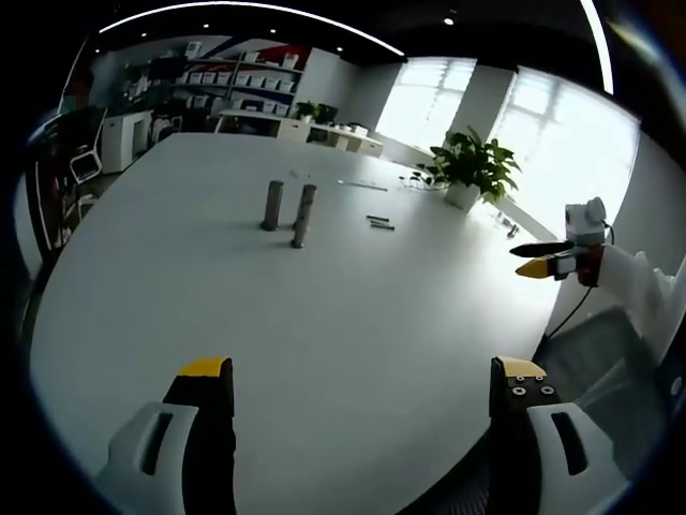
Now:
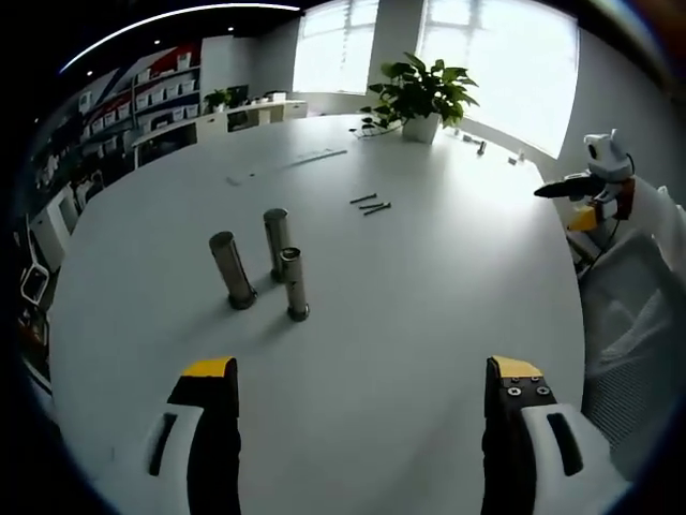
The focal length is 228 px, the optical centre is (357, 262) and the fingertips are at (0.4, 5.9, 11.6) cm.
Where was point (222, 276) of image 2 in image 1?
[265, 204]
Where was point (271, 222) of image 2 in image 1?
[307, 189]
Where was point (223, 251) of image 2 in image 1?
[274, 189]
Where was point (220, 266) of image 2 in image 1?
[268, 196]
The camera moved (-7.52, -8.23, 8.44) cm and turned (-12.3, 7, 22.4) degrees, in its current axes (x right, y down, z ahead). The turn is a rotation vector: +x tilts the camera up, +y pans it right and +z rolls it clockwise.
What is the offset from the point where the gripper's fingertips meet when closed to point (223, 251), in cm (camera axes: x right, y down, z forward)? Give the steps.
Match in image 1: (274, 189)
Lens distortion: too large to triangulate
Estimated depth ≈ 13.8 cm
Right of the camera ≈ -9.3 cm
Down from the camera ≈ -0.7 cm
From the fingertips = (right, down, depth) − fingertips = (-9.3, -0.7, 13.8) − (0.4, 5.9, 11.6) = (-9.7, -6.6, 2.2) cm
Between the fingers? no
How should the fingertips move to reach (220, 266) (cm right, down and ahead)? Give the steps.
Match in image 1: (268, 196)
Lens distortion: too large to triangulate
Estimated depth ≈ 14.5 cm
Right of the camera ≈ -10.0 cm
Down from the camera ≈ 0.3 cm
From the fingertips = (right, down, depth) − fingertips = (-10.0, 0.3, 14.5) − (0.4, 5.9, 11.6) = (-10.4, -5.6, 2.9) cm
Between the fingers? no
